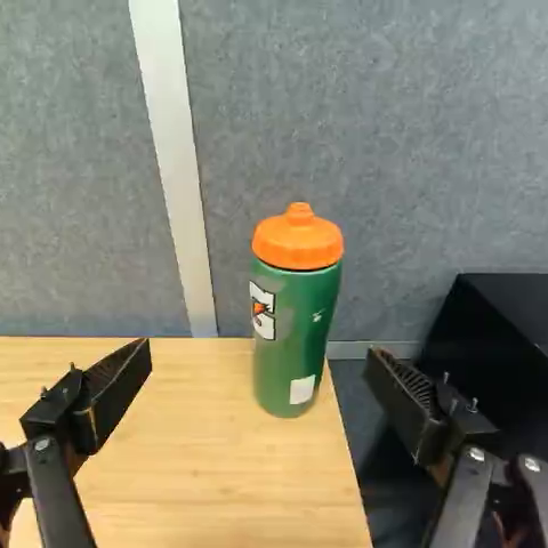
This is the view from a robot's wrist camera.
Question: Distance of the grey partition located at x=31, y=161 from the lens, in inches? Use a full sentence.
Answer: The range from the camera to the grey partition located at x=31, y=161 is 11.4 inches.

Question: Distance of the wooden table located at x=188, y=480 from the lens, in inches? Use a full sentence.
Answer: The range from the camera to the wooden table located at x=188, y=480 is 9.8 inches.

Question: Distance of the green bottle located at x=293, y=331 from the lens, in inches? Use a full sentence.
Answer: The range from the camera to the green bottle located at x=293, y=331 is 8.7 inches.

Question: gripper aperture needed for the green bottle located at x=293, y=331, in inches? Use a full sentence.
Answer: To grasp the green bottle located at x=293, y=331, the gripper must open about 2.7 inches.

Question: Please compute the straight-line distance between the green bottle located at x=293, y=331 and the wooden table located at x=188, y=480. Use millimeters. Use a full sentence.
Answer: The estimated distance from the wooden table located at x=188, y=480 to the green bottle located at x=293, y=331 is 171 millimeters.

